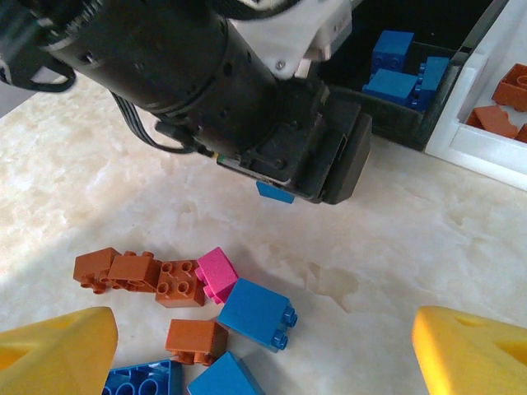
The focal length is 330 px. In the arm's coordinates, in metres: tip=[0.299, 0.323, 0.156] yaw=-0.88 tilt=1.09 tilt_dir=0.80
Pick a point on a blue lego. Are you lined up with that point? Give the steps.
Blue lego: at (257, 312)
Spot straight below the gripper: (311, 384)
Offset right in the picture ≈ -0.028 m
Offset up in the picture ≈ 0.038 m
Picture right, in the arm's axes = (cos(yaw), sin(yaw)) = (cos(-0.88), sin(-0.88)) = (0.637, -0.771)
Picture up, in the arm's axes = (-sin(yaw), cos(yaw)) = (0.771, 0.637)
Move = offset right · picture right + offset up · picture up = -0.028 · (0.637, -0.771) + 0.038 · (0.771, 0.637) = (0.011, 0.046) m
Goal = tip + move = (0.299, 0.323) + (0.011, 0.046) = (0.310, 0.369) m
Length of the move = √(0.011² + 0.046²) = 0.047 m
Lined up (within 0.02 m)? 0.047 ≥ 0.02, so no
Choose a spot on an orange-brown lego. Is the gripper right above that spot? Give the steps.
Orange-brown lego: at (194, 341)
Spot straight below the gripper: (311, 384)
Offset right in the picture ≈ -0.069 m
Offset up in the picture ≈ 0.022 m
Picture right, in the arm's axes = (cos(yaw), sin(yaw)) = (cos(-0.88), sin(-0.88)) = (0.637, -0.771)
Picture up, in the arm's axes = (-sin(yaw), cos(yaw)) = (0.771, 0.637)
Move = offset right · picture right + offset up · picture up = -0.069 · (0.637, -0.771) + 0.022 · (0.771, 0.637) = (-0.027, 0.067) m
Goal = tip + move = (0.299, 0.323) + (-0.027, 0.067) = (0.272, 0.390) m
Length of the move = √((-0.027)² + 0.067²) = 0.072 m
Lined up (within 0.02 m)? 0.072 ≥ 0.02, so no
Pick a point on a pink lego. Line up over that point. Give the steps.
Pink lego: at (216, 271)
Spot straight below the gripper: (311, 384)
Offset right in the picture ≈ -0.058 m
Offset up in the picture ≈ 0.068 m
Picture right, in the arm's axes = (cos(yaw), sin(yaw)) = (cos(-0.88), sin(-0.88)) = (0.637, -0.771)
Picture up, in the arm's axes = (-sin(yaw), cos(yaw)) = (0.771, 0.637)
Move = offset right · picture right + offset up · picture up = -0.058 · (0.637, -0.771) + 0.068 · (0.771, 0.637) = (0.015, 0.088) m
Goal = tip + move = (0.299, 0.323) + (0.015, 0.088) = (0.314, 0.411) m
Length of the move = √(0.015² + 0.088²) = 0.089 m
Lined up before the move (within 0.02 m)? 0.089 ≥ 0.02, so no
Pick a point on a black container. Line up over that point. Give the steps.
Black container: at (449, 28)
Spot straight below the gripper: (311, 384)
Offset right in the picture ≈ 0.177 m
Offset up in the picture ≈ 0.317 m
Picture right, in the arm's axes = (cos(yaw), sin(yaw)) = (cos(-0.88), sin(-0.88)) = (0.637, -0.771)
Picture up, in the arm's axes = (-sin(yaw), cos(yaw)) = (0.771, 0.637)
Move = offset right · picture right + offset up · picture up = 0.177 · (0.637, -0.771) + 0.317 · (0.771, 0.637) = (0.357, 0.065) m
Goal = tip + move = (0.299, 0.323) + (0.357, 0.065) = (0.656, 0.388) m
Length of the move = √(0.357² + 0.065²) = 0.363 m
Lined up before the move (within 0.02 m)? 0.363 ≥ 0.02, so no
